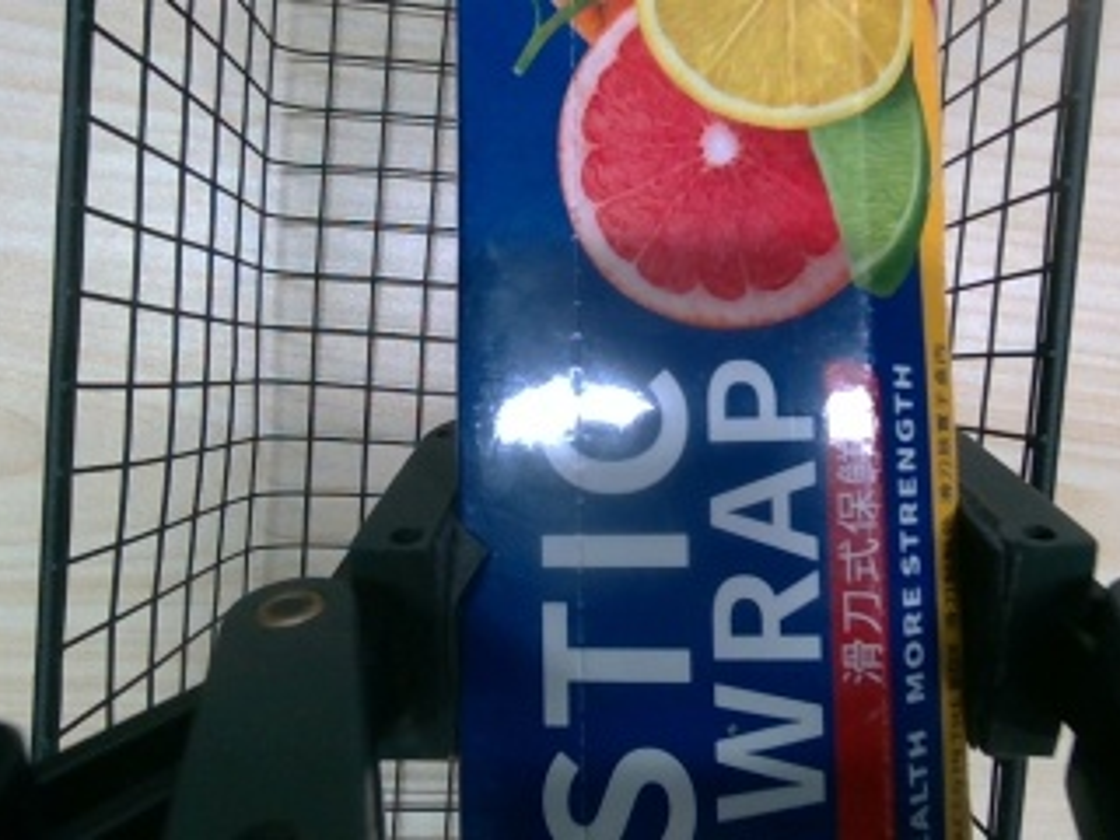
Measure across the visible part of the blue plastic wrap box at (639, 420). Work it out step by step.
Real span ≈ 4.2 cm
Opposite edges: (460, 420), (950, 420)
Apparent span = 950 - 460 = 490 px
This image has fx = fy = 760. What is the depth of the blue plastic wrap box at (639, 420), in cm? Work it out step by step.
Distance from the camera = focal length · real span / apparent span = 760 · 4.2 / 490 = 6.5 cm
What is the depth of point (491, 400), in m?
0.065
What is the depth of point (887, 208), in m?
0.065
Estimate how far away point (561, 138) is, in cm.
6.5
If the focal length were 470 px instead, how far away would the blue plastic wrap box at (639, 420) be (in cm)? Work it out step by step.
Distance from the camera = focal length · real span / apparent span = 470 · 4.2 / 490 = 4.0 cm
